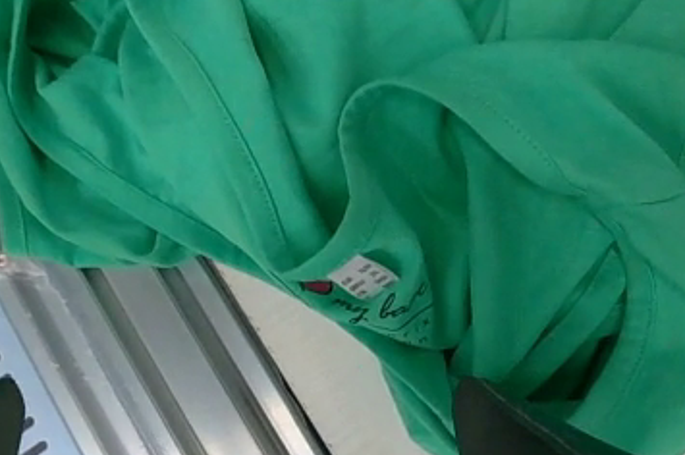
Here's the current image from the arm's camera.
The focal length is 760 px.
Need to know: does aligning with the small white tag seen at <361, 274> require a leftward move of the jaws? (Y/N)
N
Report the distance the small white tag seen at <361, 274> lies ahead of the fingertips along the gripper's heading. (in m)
0.075 m more.
